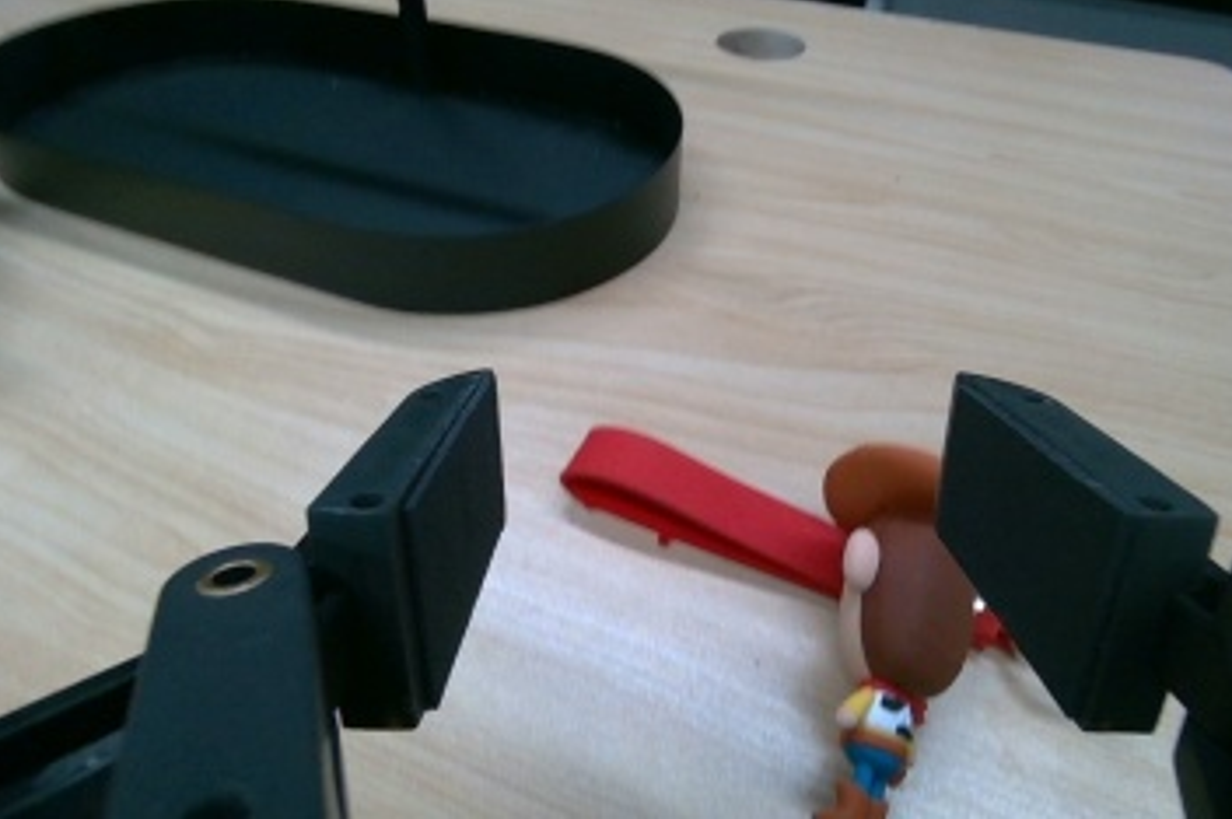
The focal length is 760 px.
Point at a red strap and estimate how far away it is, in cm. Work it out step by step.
Pixel: (631, 477)
Edge pixels: (696, 544), (727, 477)
Size in pixels = √((727 - 696)² + (544 - 477)²) = 74 px
Physical size ≈ 1.7 cm
Distance from the camera = focal length × physical size / size in pixels = 760 × 1.7 / 74 = 17.5 cm
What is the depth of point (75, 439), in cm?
19.9
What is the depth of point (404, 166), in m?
0.30
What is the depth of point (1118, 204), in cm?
30.4
